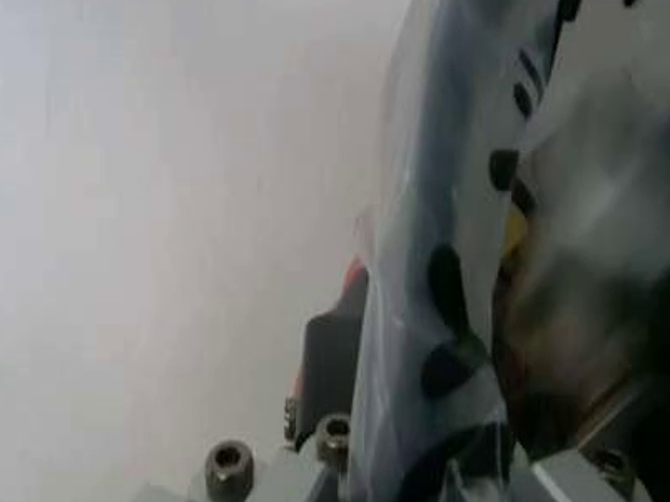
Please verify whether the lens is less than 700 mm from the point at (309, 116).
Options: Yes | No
Yes

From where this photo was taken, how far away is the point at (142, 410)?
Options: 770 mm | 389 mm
389 mm

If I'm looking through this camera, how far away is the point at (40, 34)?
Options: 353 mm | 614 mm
353 mm

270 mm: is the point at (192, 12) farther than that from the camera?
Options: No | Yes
Yes

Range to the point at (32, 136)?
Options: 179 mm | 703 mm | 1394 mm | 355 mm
355 mm

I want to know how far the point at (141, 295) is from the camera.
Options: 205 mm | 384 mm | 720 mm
384 mm

